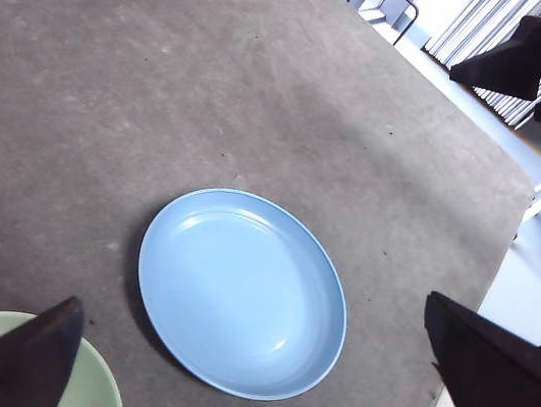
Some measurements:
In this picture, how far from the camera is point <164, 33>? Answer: Its depth is about 61.8 centimeters.
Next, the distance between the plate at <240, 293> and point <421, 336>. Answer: About 21.7 centimeters, straight-line.
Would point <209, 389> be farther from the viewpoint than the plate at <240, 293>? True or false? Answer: False.
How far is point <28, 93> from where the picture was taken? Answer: Looks like 44.7 centimeters.
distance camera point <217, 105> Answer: 58.0 centimeters or so.
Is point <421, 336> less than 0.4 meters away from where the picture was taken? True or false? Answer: False.
